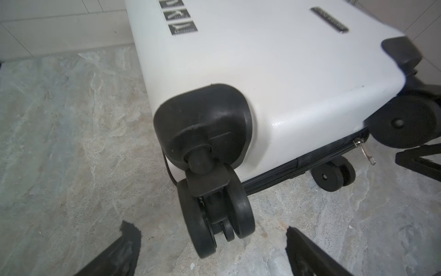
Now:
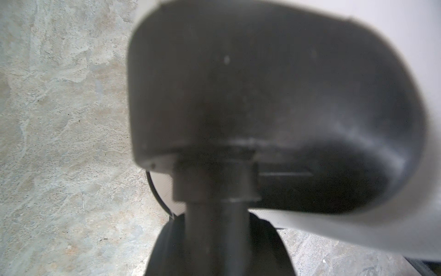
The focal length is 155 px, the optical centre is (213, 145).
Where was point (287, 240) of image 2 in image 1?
[305, 213]
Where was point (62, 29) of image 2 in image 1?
[109, 109]
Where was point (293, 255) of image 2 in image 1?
[315, 226]
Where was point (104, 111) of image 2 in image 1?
[139, 148]
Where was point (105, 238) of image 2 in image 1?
[152, 236]
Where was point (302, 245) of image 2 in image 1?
[321, 215]
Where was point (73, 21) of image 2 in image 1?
[115, 102]
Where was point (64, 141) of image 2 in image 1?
[117, 173]
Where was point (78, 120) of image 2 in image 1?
[124, 158]
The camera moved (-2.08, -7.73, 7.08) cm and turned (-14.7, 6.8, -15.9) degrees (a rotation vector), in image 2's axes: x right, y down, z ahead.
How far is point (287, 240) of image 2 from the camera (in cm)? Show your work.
Same point in image 1: (305, 213)
Lens distortion: small, but non-square pixels can throw off triangulation
Depth by eye ≈ 27.5 cm
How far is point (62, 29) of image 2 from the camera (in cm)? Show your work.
Same point in image 1: (109, 109)
Lens distortion: small, but non-square pixels can throw off triangulation
Depth by eye ≈ 23.4 cm
